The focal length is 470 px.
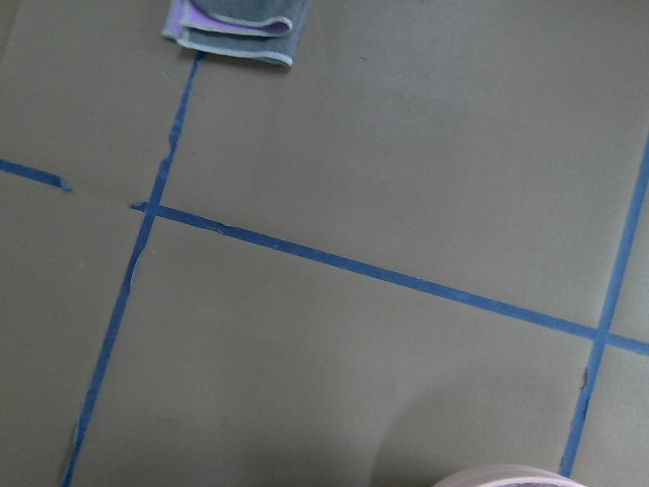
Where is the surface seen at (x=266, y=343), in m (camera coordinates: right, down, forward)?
(-0.051, 0.087, 0.404)

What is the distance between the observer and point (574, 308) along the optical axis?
0.400 m

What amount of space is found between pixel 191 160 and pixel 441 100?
0.744ft

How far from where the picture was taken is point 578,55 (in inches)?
16.20

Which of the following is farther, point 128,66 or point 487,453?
point 128,66

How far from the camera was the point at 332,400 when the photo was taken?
15.77 inches

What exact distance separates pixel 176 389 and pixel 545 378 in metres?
0.314

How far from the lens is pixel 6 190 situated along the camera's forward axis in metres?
0.416

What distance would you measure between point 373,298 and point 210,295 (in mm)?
142

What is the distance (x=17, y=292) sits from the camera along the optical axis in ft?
1.348

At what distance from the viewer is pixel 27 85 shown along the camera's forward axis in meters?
0.421

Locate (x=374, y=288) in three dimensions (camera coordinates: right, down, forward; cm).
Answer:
(4.2, 4.0, 40.5)

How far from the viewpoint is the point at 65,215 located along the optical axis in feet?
1.357

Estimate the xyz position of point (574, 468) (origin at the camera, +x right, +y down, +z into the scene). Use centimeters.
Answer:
(20.9, 19.0, 39.3)

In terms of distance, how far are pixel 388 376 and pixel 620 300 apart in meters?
0.208

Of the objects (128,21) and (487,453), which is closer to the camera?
(487,453)

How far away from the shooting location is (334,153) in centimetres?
41.2

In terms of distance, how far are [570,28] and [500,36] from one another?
0.204 feet

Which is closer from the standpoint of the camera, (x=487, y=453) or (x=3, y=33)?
(x=487, y=453)

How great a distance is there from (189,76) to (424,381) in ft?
1.107

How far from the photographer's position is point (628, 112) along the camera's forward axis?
408 millimetres
